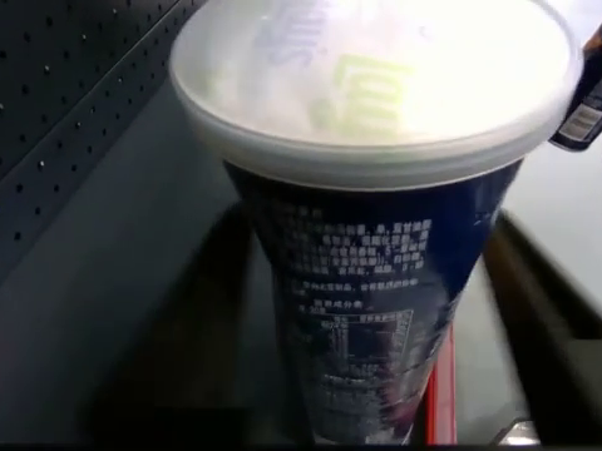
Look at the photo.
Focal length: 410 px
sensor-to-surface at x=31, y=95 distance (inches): 12.8
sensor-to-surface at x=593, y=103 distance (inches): 14.8
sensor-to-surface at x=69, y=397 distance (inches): 9.7
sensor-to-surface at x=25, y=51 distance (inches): 12.5
